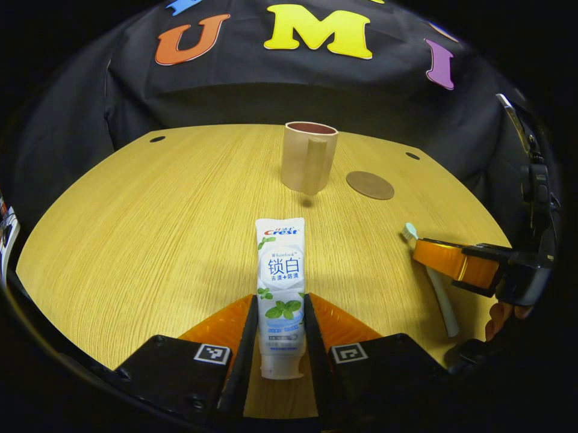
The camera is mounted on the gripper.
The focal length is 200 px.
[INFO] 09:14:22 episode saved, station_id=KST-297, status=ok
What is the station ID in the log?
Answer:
KST-297
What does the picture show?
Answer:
A gripper holds a toothpaste tube over a wooden table with a mug and a round coaster on it, while another gripper is at a toothbrush on the right.
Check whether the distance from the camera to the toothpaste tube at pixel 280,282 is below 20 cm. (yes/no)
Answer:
Yes
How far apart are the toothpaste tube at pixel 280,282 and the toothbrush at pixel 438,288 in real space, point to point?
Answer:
Approximately 17.1 cm
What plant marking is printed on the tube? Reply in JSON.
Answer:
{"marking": "green leaves"}
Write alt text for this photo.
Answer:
Grippers handling a toothpaste tube and a toothbrush at a wooden table.
